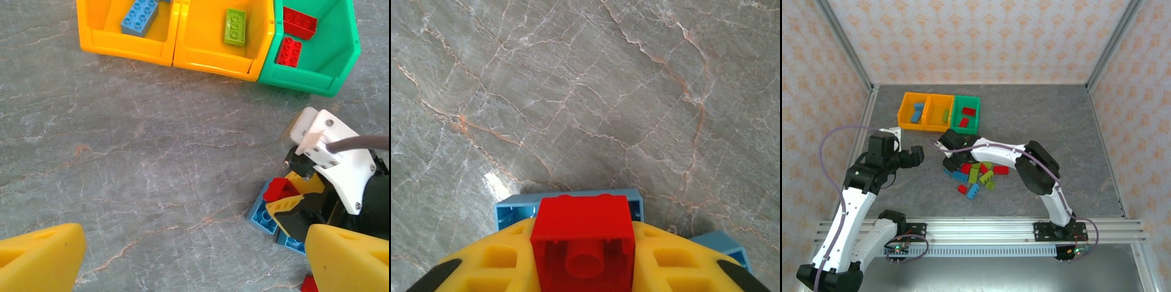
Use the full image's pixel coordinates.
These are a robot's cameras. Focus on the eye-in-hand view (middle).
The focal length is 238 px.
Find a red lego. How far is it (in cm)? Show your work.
Location: (583, 234)
Edge pixels: (531, 242), (634, 242)
Apparent size = 634 - 531 = 103 px
Physical size ≈ 3.0 cm
Distance = focal length * physical size / apparent size = 238 * 3.0 / 103 = 6.9 cm
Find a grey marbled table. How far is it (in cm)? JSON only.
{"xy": [573, 91], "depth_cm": 12.3}
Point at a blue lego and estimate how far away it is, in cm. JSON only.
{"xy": [522, 199], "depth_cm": 11.3}
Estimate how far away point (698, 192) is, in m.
0.118
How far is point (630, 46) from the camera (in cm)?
12.0
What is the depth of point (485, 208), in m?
0.128
